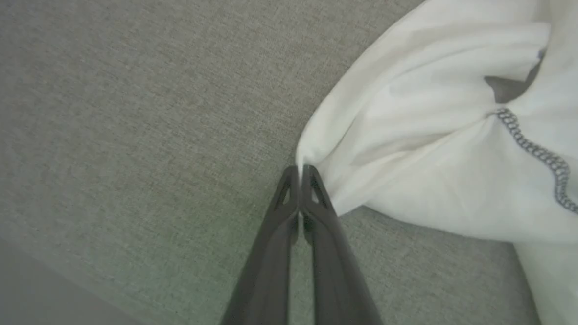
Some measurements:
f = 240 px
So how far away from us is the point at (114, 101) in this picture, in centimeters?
about 13.3 centimeters

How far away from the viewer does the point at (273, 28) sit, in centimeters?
about 14.2 centimeters

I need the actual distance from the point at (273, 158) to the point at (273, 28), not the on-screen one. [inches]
about 3.1 inches

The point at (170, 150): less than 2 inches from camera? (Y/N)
N

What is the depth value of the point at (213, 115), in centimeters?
about 13.2 centimeters

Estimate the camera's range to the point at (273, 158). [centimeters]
about 12.9 centimeters

